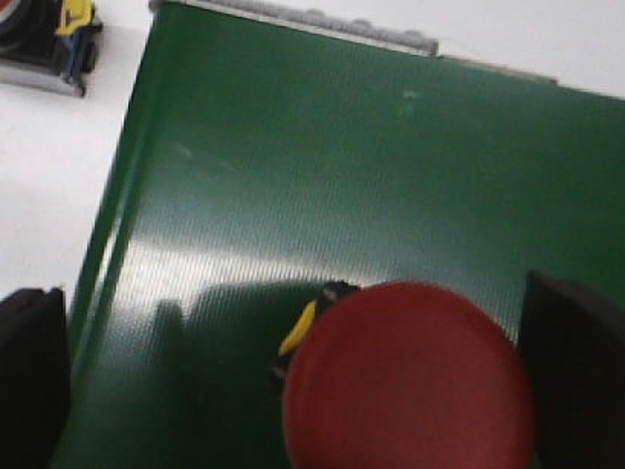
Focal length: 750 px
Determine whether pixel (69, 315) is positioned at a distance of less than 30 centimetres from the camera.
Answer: Yep
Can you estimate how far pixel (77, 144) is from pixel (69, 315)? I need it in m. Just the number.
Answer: 0.091
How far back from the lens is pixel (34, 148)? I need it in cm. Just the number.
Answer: 26.4
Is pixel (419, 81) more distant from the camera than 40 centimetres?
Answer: Nope
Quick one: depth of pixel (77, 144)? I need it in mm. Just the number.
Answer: 265
